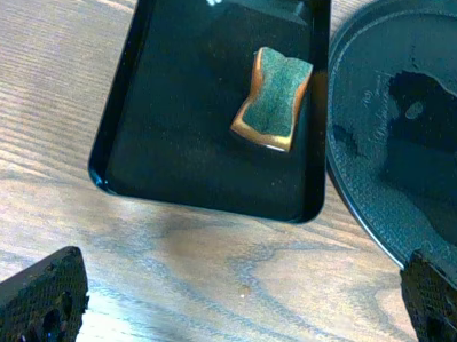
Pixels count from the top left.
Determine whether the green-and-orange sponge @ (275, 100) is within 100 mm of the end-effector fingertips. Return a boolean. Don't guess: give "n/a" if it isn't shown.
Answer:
False
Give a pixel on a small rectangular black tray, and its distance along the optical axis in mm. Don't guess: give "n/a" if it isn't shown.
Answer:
(175, 102), 348 mm
